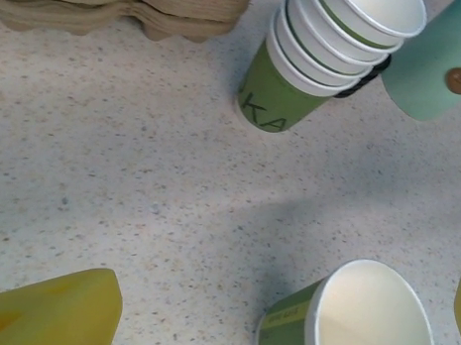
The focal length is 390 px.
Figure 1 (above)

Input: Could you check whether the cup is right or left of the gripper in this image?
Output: Right.
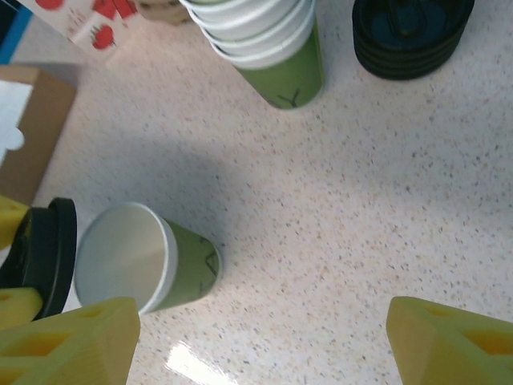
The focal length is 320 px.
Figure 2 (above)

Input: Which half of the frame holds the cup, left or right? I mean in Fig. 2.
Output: Left.
